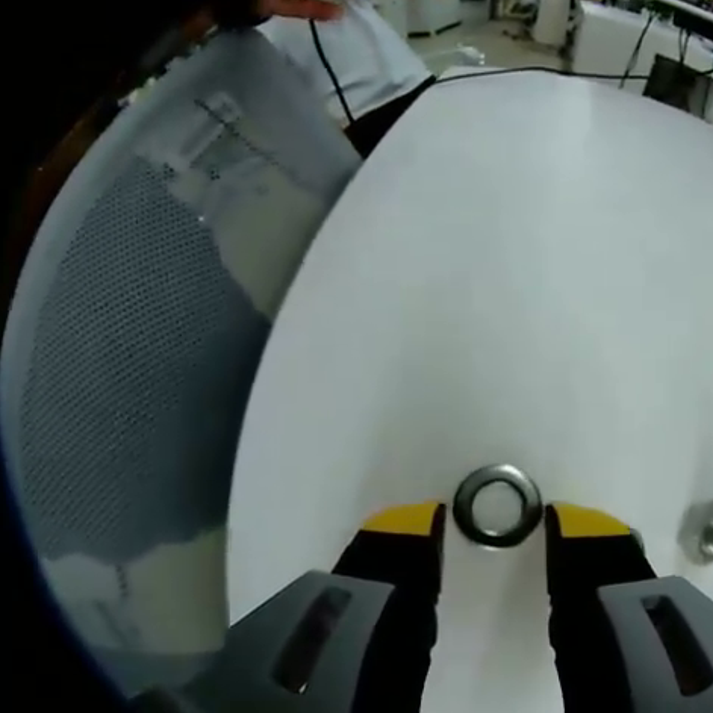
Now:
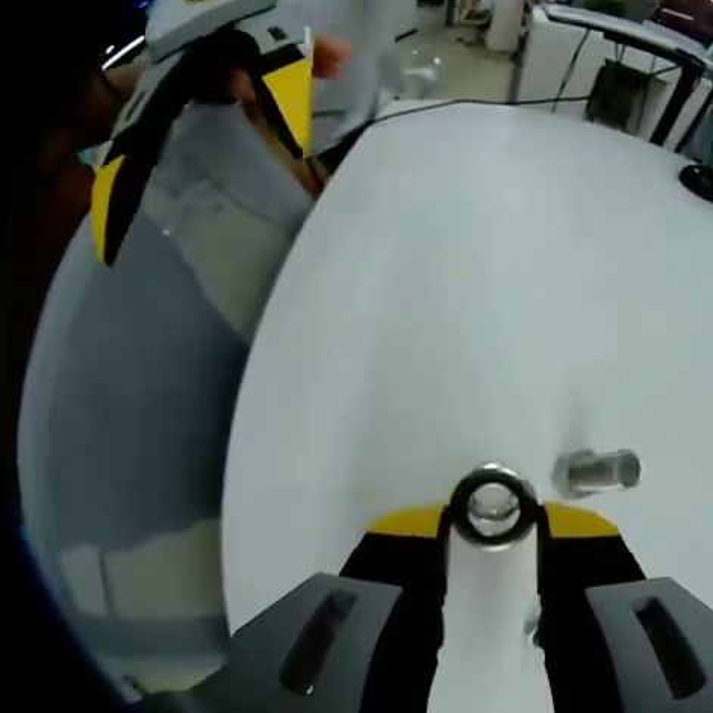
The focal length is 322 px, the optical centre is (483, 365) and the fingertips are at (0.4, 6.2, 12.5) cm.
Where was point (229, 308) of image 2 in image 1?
[253, 283]
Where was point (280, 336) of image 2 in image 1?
[306, 314]
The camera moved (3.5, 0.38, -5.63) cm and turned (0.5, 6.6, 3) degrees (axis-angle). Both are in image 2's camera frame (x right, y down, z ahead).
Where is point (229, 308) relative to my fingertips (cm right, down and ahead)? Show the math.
In image 1: (253, 283)
Lens distortion: too large to triangulate
Estimated depth: about 19.3 cm
Right of the camera: about -20.1 cm
Down from the camera: about -4.5 cm
From the fingertips = (right, down, depth) - fingertips = (-20.1, -4.5, 19.3) - (0.4, 6.2, 12.5) = (-20.5, -10.7, 6.8) cm
Would closing now pinch that exact spot? no
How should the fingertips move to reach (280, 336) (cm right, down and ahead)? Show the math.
In image 1: (306, 314)
Lens distortion: too large to triangulate
Estimated depth: about 20.4 cm
Right of the camera: about -15.0 cm
Down from the camera: about -2.1 cm
From the fingertips = (right, down, depth) - fingertips = (-15.0, -2.1, 20.4) - (0.4, 6.2, 12.5) = (-15.4, -8.3, 7.9) cm
Would closing now pinch that exact spot? no
